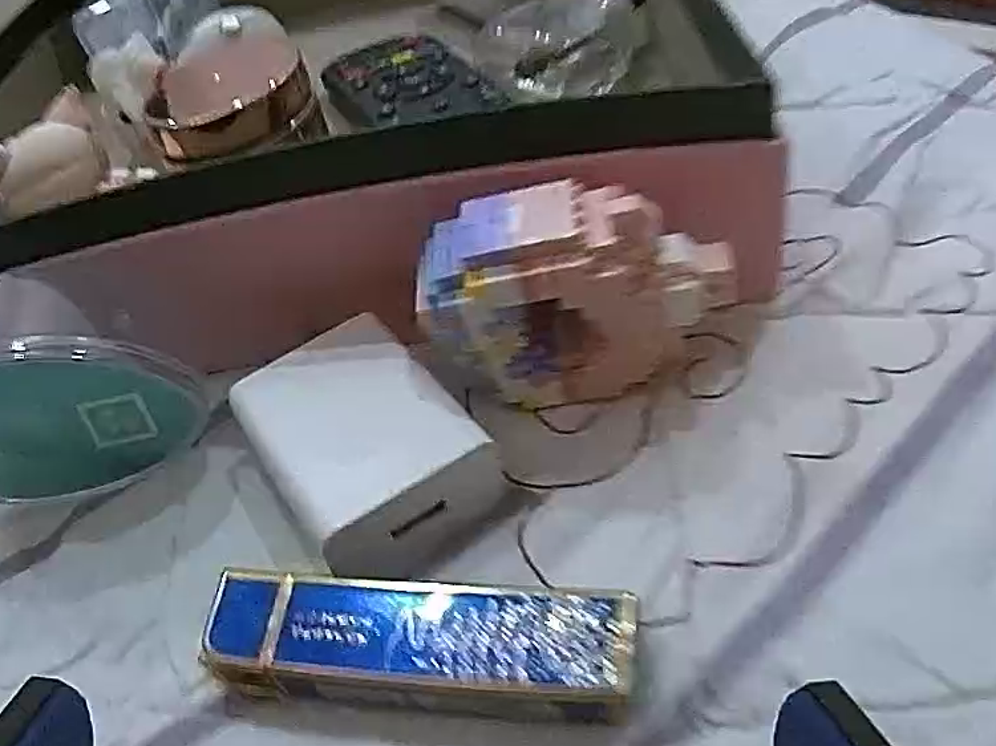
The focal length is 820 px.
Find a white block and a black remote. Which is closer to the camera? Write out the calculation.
White block: pixel (373, 454), depth ≈ 15.7 cm
Black remote: pixel (388, 82), depth ≈ 24.7 cm
Comparison: 15.7 < 24.7
Closer: white block
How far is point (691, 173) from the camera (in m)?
0.156
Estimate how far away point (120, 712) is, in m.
0.154
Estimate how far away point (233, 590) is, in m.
0.152
